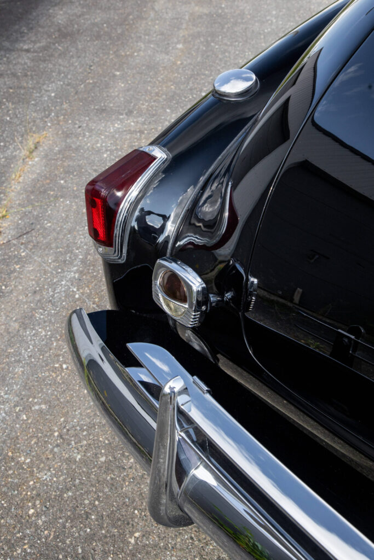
I'd like the distance from the camera to the chrome light housing located at (179, 292). Use meters. A rough figure will do. Reply in plain English.
Answer:
From the lens, the chrome light housing located at (179, 292) is about 1.1 m away.
size check: the chrome light housing located at (179, 292) or the round chrome cap located at (235, 82), which wins? Reply in plain English.
Answer:
Between the round chrome cap located at (235, 82) and the chrome light housing located at (179, 292), the bigger item is the chrome light housing.
